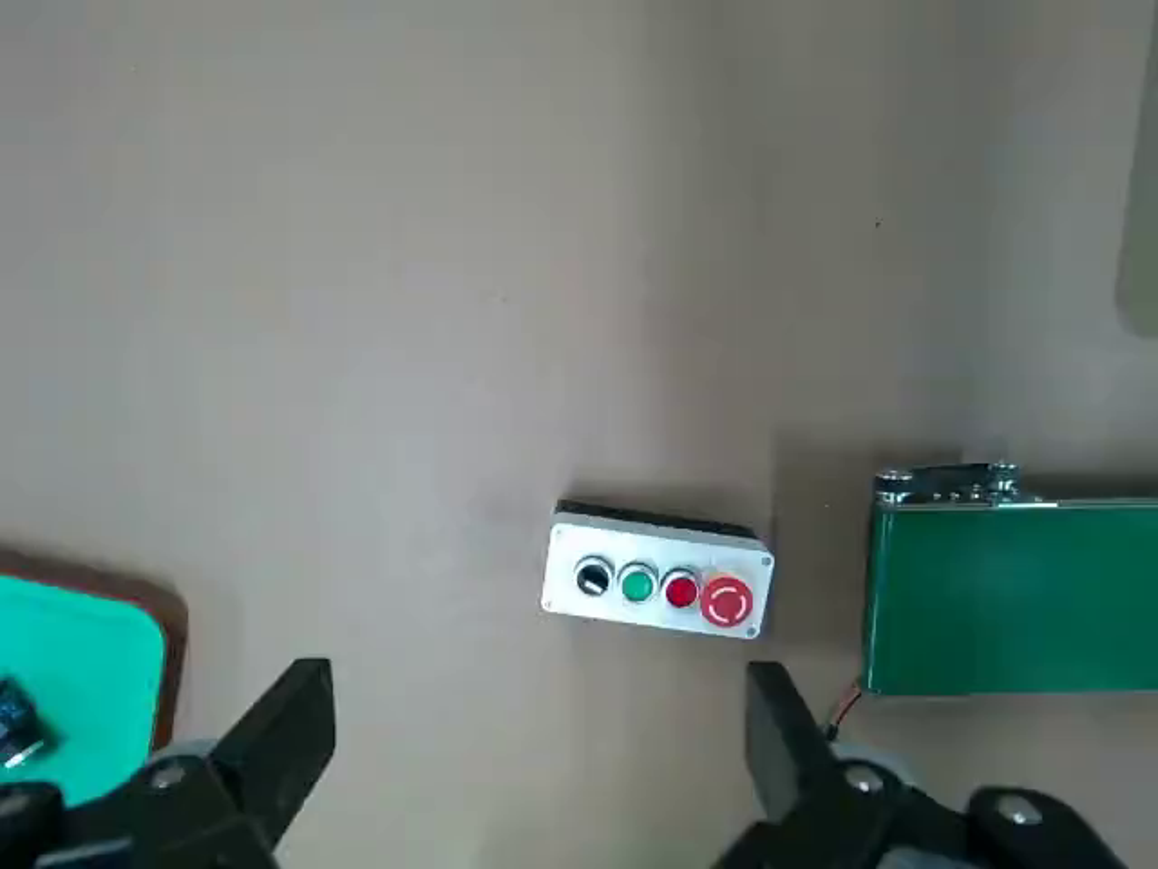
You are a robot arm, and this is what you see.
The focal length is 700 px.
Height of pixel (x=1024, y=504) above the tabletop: 6.3 cm
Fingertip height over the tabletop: 42.7 cm
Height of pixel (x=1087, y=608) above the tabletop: 6.7 cm
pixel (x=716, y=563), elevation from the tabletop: 6.7 cm
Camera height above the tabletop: 57.1 cm
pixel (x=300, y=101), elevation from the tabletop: 0.0 cm
